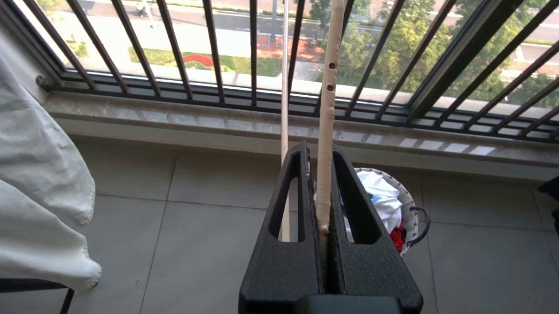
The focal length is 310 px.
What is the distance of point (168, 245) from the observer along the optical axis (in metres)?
1.310

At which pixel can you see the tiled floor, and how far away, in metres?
(197, 225), 1.346 metres

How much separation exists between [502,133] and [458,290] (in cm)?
70.4

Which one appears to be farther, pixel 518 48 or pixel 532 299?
pixel 532 299

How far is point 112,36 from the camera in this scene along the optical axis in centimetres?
102.2

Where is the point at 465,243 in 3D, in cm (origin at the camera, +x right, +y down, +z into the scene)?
(86.3, 40.0, 138.5)

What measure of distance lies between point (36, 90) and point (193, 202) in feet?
2.361

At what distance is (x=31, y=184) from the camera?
0.659 m

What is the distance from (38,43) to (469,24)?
137.5cm

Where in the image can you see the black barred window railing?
(212, 42)

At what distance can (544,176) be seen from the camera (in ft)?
4.694

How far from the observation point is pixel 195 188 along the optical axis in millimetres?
1408

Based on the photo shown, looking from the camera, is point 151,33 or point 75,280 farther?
point 151,33

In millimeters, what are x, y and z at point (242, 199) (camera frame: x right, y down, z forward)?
(-168, 192, 1404)

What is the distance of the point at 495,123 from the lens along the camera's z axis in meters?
1.263

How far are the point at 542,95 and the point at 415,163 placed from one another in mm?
525

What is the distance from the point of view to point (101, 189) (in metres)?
1.375

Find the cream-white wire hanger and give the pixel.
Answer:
[325, 109]

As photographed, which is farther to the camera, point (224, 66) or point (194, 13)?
point (224, 66)

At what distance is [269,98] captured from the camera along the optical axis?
1.261 meters
